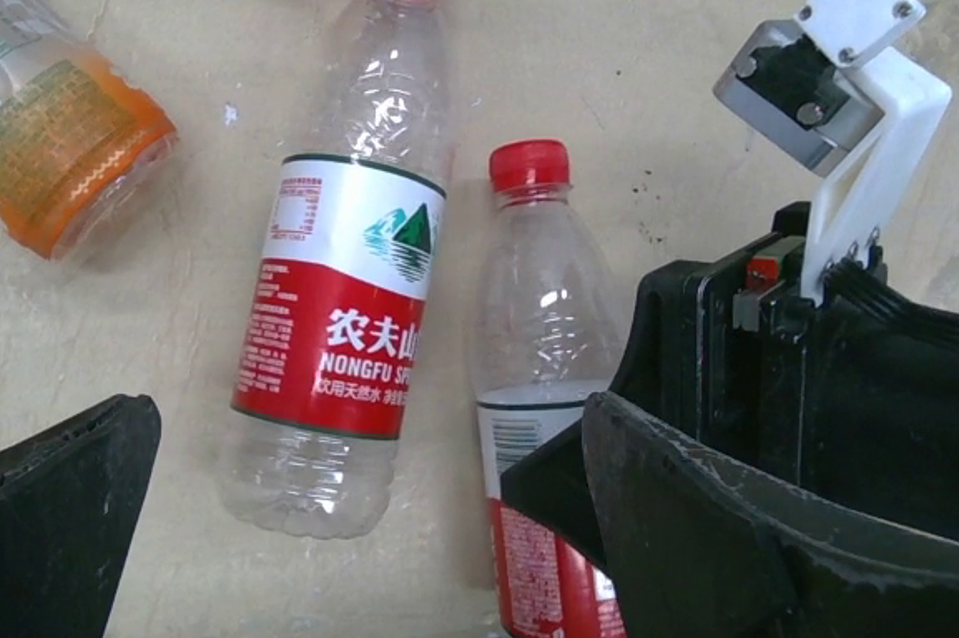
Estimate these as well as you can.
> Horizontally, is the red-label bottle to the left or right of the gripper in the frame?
left
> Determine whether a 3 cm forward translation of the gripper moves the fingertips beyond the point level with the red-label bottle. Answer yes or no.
no
